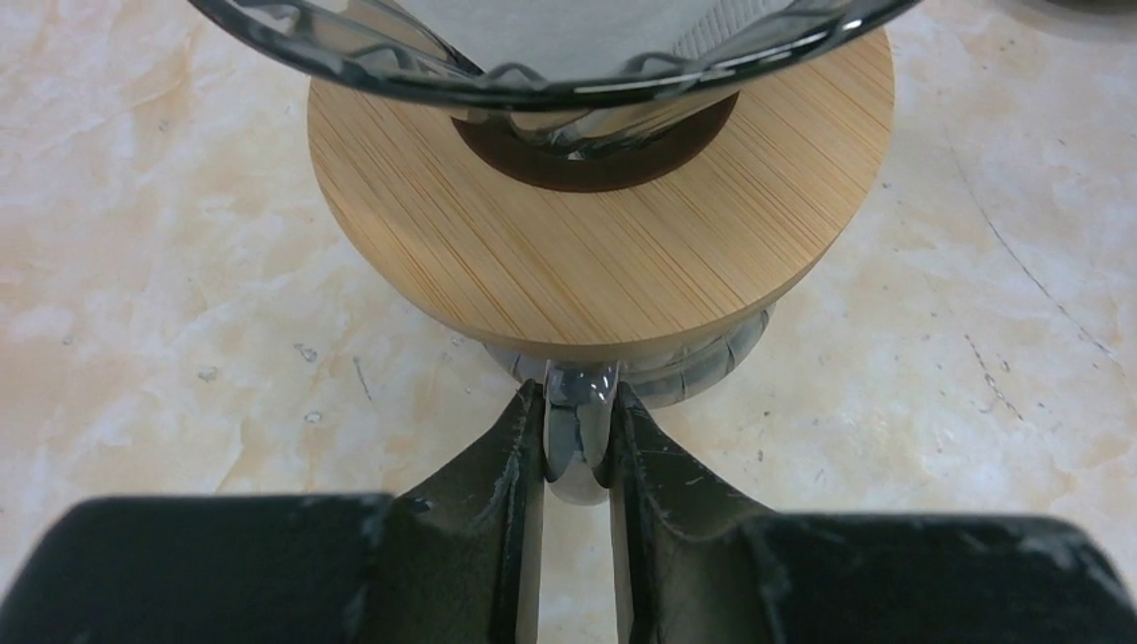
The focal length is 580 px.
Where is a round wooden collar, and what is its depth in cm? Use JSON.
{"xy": [602, 275], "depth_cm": 10.2}
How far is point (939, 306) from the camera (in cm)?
20.8
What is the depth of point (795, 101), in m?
0.108
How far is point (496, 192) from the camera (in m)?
0.107
